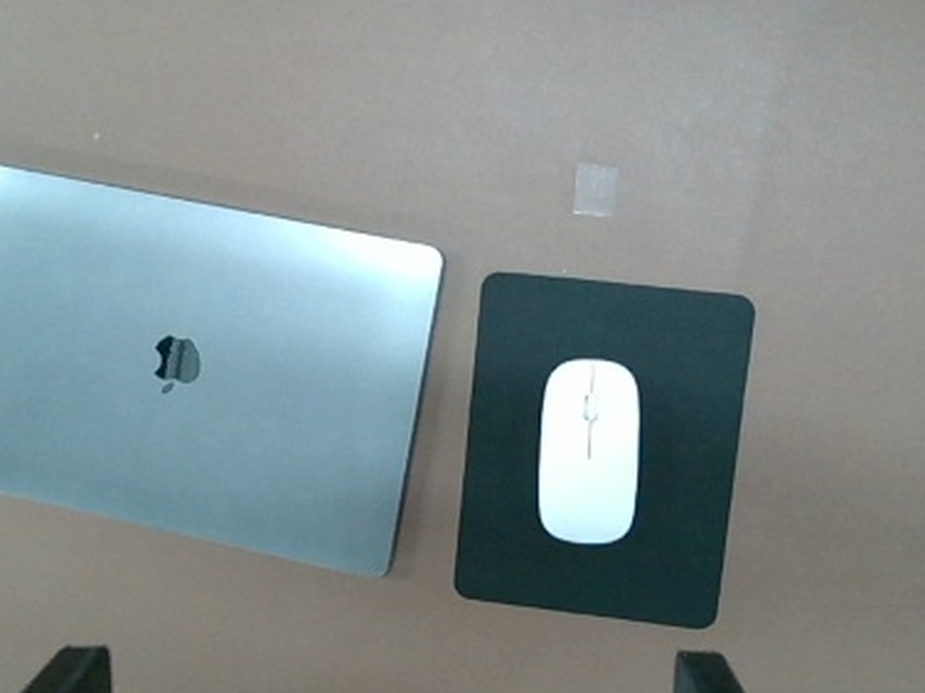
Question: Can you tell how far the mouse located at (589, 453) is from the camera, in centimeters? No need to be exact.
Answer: About 57 cm

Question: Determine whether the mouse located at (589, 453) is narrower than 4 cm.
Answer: No

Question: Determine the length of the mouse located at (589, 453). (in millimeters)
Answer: About 114 mm

